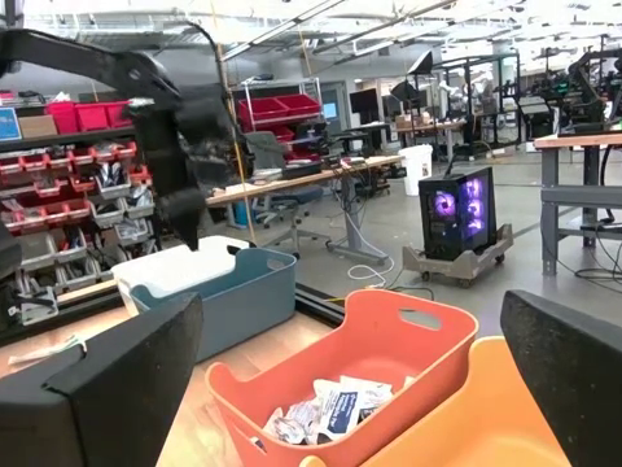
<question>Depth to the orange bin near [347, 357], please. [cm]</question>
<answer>43.6 cm</answer>
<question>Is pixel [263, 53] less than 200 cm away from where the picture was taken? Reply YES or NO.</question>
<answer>NO</answer>
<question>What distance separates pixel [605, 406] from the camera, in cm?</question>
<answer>7.3 cm</answer>
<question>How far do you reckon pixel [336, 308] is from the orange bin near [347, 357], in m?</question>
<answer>0.108 m</answer>
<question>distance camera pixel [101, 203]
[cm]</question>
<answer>197.5 cm</answer>
